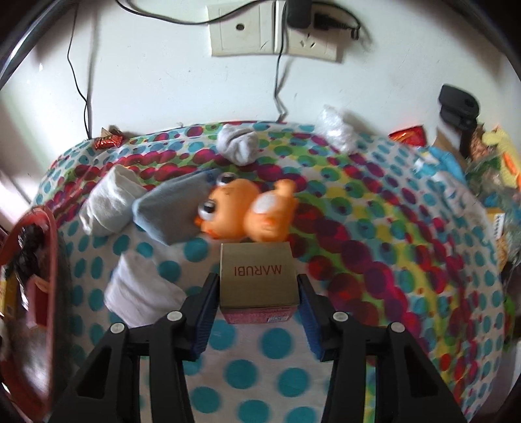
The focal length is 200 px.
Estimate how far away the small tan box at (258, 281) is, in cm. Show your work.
True span: about 4.3 cm
Edge pixels: (220, 283), (296, 281)
Span in pixels = sqrt((296 - 220)^2 + (283 - 281)^2) = 76 px
Distance = focal length * true span / span in pixels = 200 * 4.3 / 76 = 11.3 cm
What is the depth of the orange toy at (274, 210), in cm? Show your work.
True span: about 3.1 cm
Edge pixels: (251, 204), (293, 216)
Span in pixels = sqrt((293 - 251)^2 + (216 - 204)^2) = 44 px
Distance = focal length * true span / span in pixels = 200 * 3.1 / 44 = 14.1 cm
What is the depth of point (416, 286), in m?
0.142
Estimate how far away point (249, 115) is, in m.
0.284
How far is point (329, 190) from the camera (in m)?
0.209
